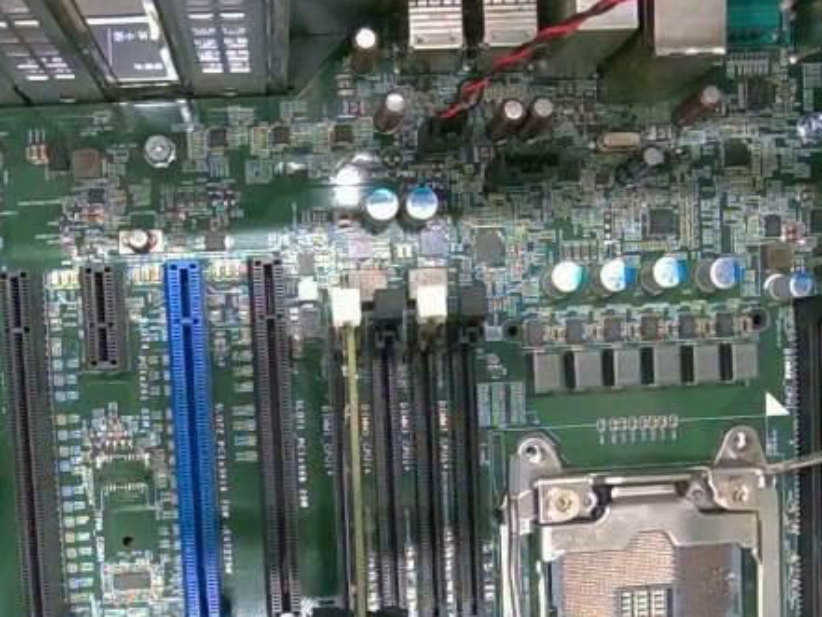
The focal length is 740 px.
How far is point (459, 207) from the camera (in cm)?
19.0
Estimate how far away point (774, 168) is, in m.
0.19
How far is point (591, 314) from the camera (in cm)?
19.2
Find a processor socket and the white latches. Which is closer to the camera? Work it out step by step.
Processor socket: pixel (640, 606), depth ~ 19.4 cm
White latches: pixel (345, 304), depth ~ 17.2 cm
Compare the depths: 17.2 < 19.4
Closer: white latches
